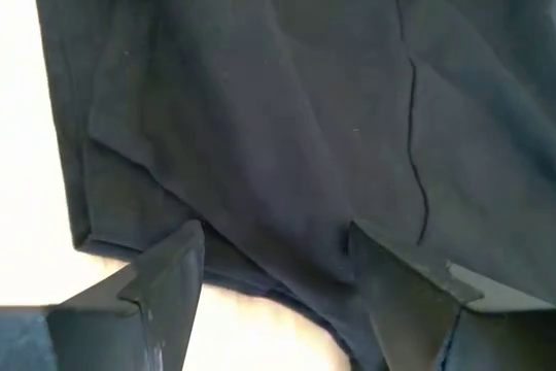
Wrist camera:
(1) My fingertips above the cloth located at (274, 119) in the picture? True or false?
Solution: false
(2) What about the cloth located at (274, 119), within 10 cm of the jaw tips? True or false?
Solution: true
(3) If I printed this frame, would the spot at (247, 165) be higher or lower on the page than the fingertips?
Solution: higher
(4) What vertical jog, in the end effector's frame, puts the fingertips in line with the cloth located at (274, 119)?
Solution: 3.6 cm up
